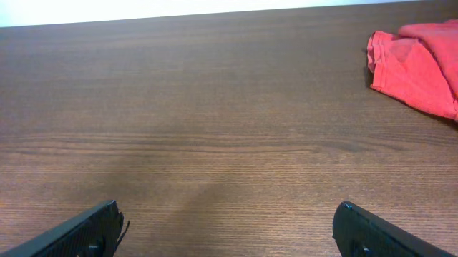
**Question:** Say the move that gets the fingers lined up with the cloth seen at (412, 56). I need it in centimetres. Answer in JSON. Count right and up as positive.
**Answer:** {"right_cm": 27.1, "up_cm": 2.6}

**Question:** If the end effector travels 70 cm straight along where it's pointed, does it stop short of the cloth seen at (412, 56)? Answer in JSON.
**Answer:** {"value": false}

